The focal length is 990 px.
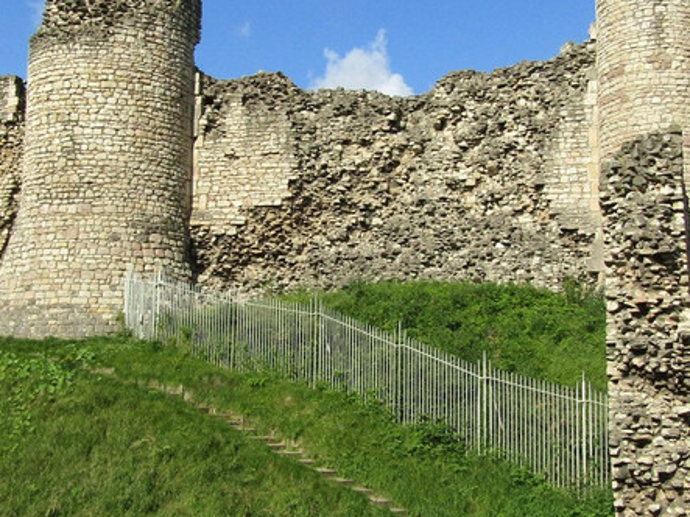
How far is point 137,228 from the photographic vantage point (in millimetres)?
21735

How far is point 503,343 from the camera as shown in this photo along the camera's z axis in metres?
17.6

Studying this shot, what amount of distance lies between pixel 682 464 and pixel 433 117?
44.0 feet

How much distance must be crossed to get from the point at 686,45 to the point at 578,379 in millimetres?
9081

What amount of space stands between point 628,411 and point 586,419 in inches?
44.2

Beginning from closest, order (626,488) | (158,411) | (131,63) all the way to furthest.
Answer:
(626,488) → (158,411) → (131,63)

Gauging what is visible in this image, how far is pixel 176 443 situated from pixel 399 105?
12808 mm

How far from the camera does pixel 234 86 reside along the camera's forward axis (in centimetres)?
2465

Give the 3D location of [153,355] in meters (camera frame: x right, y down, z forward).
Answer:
(-3.37, 1.71, 17.56)

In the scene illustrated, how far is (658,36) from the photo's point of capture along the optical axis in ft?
69.4

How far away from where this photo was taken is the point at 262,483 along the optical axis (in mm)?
12721

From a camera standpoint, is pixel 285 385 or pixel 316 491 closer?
pixel 316 491

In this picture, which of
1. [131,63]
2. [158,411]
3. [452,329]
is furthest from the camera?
[131,63]

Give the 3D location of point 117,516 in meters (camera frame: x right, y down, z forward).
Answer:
(-2.76, 3.13, 12.14)

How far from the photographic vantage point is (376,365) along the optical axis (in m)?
15.3

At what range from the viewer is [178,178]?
22.8 meters

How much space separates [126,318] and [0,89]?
987cm

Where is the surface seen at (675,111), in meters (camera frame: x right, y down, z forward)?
(7.03, -3.14, 20.86)

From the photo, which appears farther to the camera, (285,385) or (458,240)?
(458,240)

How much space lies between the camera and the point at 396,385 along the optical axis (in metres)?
15.0

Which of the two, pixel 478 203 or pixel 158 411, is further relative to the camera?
pixel 478 203

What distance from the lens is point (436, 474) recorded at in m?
13.3

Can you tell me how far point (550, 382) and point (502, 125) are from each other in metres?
9.32
